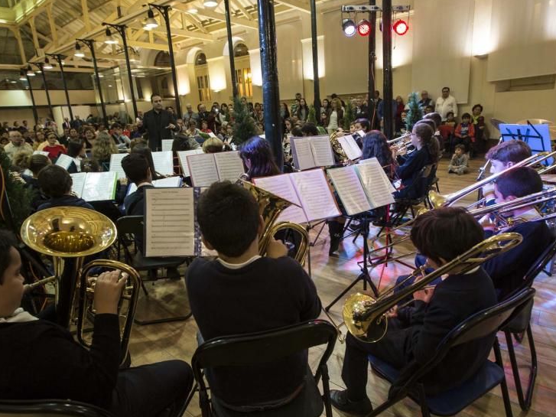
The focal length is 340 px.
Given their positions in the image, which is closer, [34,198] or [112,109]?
[34,198]

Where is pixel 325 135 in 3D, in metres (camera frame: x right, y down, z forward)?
(0.65, -1.00, 4.66)

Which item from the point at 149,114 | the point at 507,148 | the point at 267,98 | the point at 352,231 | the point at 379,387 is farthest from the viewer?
the point at 149,114

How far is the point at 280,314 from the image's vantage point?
4.08ft

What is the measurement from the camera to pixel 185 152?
177 inches

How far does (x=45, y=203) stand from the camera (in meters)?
2.81

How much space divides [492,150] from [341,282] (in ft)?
5.84

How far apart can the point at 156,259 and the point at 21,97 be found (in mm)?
22639

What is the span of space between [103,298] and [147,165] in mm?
2080

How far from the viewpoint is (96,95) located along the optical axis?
23.0 meters

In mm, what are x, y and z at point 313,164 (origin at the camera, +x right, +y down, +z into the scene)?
(463, -576, 4453)

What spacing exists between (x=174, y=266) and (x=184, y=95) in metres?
20.0

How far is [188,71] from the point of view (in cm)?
2022

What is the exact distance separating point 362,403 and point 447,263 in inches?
39.7

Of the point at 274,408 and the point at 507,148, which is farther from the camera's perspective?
the point at 507,148

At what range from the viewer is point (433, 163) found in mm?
3820

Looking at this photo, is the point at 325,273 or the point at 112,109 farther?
the point at 112,109

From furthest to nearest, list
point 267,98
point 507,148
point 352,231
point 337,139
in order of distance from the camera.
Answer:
1. point 337,139
2. point 352,231
3. point 267,98
4. point 507,148

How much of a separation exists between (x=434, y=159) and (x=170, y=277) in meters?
3.18

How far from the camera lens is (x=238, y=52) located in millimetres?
17520

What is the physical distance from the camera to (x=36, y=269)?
2790 millimetres

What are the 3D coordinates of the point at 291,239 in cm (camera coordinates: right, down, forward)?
(13, 29, 332)

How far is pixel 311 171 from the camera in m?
2.58
